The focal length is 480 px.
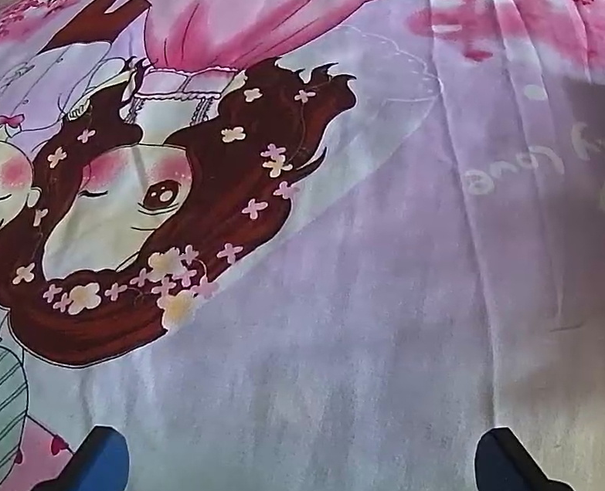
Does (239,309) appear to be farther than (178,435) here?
Yes

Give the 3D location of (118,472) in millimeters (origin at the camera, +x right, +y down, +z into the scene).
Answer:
(-45, 54, 99)

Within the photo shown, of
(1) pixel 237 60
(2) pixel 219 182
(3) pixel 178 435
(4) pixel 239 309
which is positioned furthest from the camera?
(1) pixel 237 60

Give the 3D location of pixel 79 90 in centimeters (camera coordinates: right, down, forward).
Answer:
(-14.5, -10.6, 27.6)

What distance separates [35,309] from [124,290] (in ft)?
0.159

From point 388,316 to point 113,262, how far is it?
4.94 inches

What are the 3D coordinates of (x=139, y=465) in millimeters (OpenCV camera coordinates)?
(-61, 80, 155)

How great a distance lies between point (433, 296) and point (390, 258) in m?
0.024

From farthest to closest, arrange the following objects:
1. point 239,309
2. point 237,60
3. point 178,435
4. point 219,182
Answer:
point 237,60, point 219,182, point 239,309, point 178,435

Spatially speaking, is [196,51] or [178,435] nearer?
[178,435]

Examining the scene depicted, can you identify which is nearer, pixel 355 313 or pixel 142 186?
pixel 355 313

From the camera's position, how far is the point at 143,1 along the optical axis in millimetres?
332

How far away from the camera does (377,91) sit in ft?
0.806

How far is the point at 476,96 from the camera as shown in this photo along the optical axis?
237 millimetres

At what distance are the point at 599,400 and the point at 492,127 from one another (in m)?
0.140

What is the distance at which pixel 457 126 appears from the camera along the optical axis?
0.226m

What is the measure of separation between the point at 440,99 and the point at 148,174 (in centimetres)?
15.7

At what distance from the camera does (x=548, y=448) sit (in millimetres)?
141

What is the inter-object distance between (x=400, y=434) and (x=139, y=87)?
0.242 metres

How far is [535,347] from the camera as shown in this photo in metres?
0.162

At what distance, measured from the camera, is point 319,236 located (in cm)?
20.1

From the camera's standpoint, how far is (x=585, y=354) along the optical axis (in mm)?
158

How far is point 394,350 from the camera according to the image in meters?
0.170
